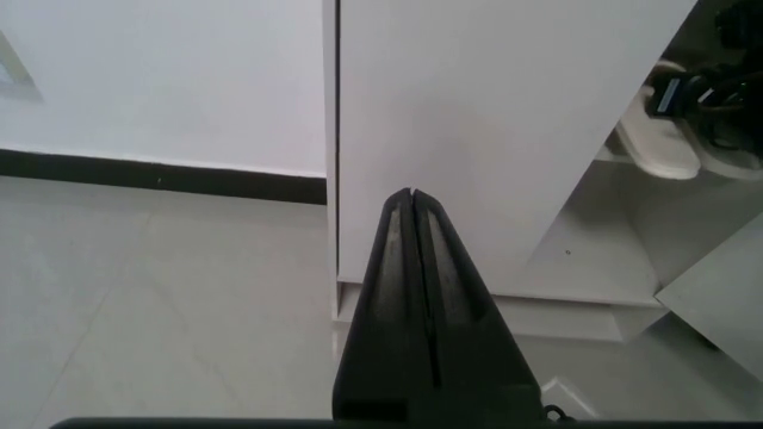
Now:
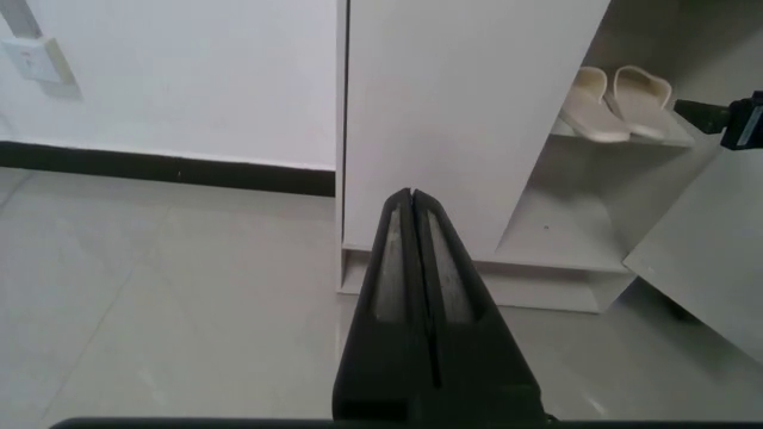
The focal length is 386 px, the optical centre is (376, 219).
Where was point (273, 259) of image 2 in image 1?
[261, 281]
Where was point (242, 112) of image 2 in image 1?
[223, 115]
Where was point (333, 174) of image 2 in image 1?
[324, 181]
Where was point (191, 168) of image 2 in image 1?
[170, 175]
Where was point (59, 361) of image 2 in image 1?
[17, 405]
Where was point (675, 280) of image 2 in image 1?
[721, 326]
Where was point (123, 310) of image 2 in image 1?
[92, 343]
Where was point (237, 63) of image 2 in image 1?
[215, 60]
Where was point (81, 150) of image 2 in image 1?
[47, 155]
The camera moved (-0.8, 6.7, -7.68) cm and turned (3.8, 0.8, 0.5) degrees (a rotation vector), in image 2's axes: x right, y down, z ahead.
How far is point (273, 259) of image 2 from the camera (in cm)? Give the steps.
Match in image 1: (261, 281)
Lens distortion: small
Corrected for the turn = (261, 281) rotated by (-3.8, -0.8, -0.5) degrees = (254, 309)
Disparity in y = 309 - 259 = 50 px
Pixels from centre = 309 - 219 = 90 px
Depth = (focal length * move down - pixels from centre * move ahead) / disparity = (386 * 6.7 - 90 * (-7.68)) / 50 = (2586.2 - (-691.2)) / 50 = 3277.4 / 50 = 65.5 cm
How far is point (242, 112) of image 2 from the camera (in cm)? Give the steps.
Match in image 1: (223, 115)
Lens distortion: small
Corrected for the turn = (223, 115) rotated by (-3.8, -0.8, -0.5) degrees = (218, 143)
Disparity in y = 143 - 112 = 31 px
Pixels from centre = 143 - 219 = -76 px
Depth = (focal length * move down - pixels from centre * move ahead) / disparity = (386 * 6.7 - (-76) * (-7.68)) / 31 = (2586.2 - 583.68) / 31 = 2002.52 / 31 = 64.6 cm
